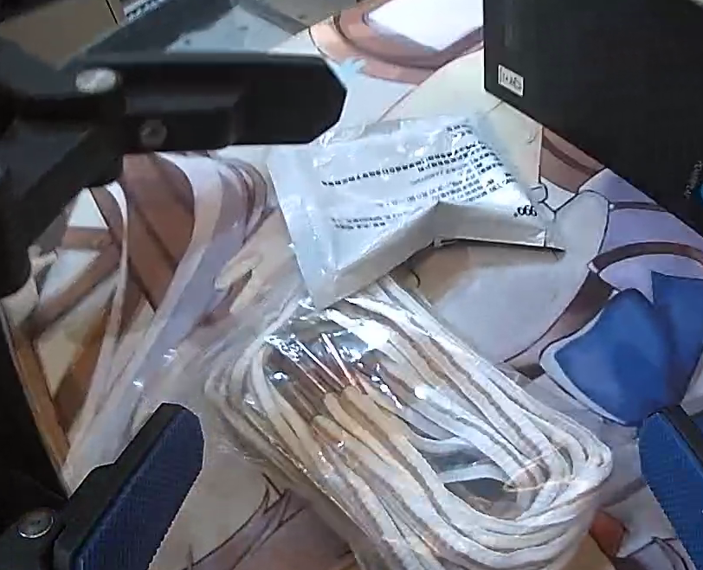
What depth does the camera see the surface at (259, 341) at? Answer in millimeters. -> 138
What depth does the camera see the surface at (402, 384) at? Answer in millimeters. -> 123
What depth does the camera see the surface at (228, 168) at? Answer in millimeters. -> 202
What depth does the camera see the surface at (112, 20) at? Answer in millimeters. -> 590
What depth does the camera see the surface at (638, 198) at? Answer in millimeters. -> 158
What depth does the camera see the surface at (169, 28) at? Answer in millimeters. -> 302
